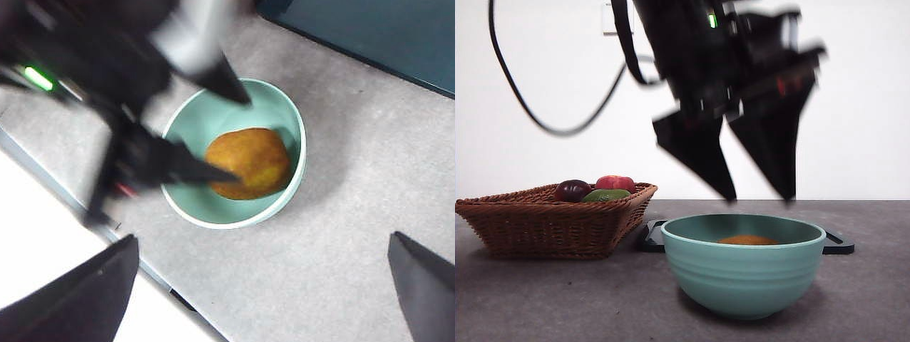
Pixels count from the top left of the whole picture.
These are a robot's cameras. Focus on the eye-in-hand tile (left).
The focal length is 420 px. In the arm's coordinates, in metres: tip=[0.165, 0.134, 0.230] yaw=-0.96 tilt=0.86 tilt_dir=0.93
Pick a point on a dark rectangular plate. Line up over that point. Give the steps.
Dark rectangular plate: pixel (414, 6)
Going straight down, the gripper lands at: (361, 304)
Offset right in the image ≈ 0.068 m
Offset up in the image ≈ 0.244 m
Image right, in the arm's axes = (cos(yaw), sin(yaw)) = (cos(-0.96), sin(-0.96)) = (0.574, -0.819)
Image up, in the arm's axes = (-sin(yaw), cos(yaw)) = (0.819, 0.574)
Move = offset right × image right + offset up × image up = 0.068 × (0.574, -0.819) + 0.244 × (0.819, 0.574) = (0.239, 0.084) m
Goal = tip + move = (0.165, 0.134) + (0.239, 0.084) = (0.404, 0.218) m
Distance to move = √(0.239² + 0.084²) = 0.253 m
Lined up already (within 0.02 m)? 0.253 ≥ 0.02, so no
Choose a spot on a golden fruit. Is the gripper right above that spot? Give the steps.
Golden fruit: pixel (247, 161)
Going straight down, the gripper lands at: (361, 304)
Offset right in the image ≈ -0.071 m
Offset up in the image ≈ 0.099 m
Image right, in the arm's axes = (cos(yaw), sin(yaw)) = (cos(-0.96), sin(-0.96)) = (0.574, -0.819)
Image up, in the arm's axes = (-sin(yaw), cos(yaw)) = (0.819, 0.574)
Move = offset right × image right + offset up × image up = -0.071 × (0.574, -0.819) + 0.099 × (0.819, 0.574) = (0.040, 0.115) m
Goal = tip + move = (0.165, 0.134) + (0.040, 0.115) = (0.205, 0.249) m
Distance to move = √(0.040² + 0.115²) = 0.122 m
Lined up (within 0.02 m)? 0.122 ≥ 0.02, so no
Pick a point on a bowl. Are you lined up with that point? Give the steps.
Bowl: pixel (285, 123)
Going straight down, the gripper lands at: (361, 304)
Offset right in the image ≈ -0.049 m
Offset up in the image ≈ 0.141 m
Image right, in the arm's axes = (cos(yaw), sin(yaw)) = (cos(-0.96), sin(-0.96)) = (0.574, -0.819)
Image up, in the arm's axes = (-sin(yaw), cos(yaw)) = (0.819, 0.574)
Move = offset right × image right + offset up × image up = -0.049 × (0.574, -0.819) + 0.141 × (0.819, 0.574) = (0.087, 0.121) m
Goal = tip + move = (0.165, 0.134) + (0.087, 0.121) = (0.252, 0.255) m
Distance to move = √(0.087² + 0.121²) = 0.149 m
Lined up (within 0.02 m)? 0.149 ≥ 0.02, so no
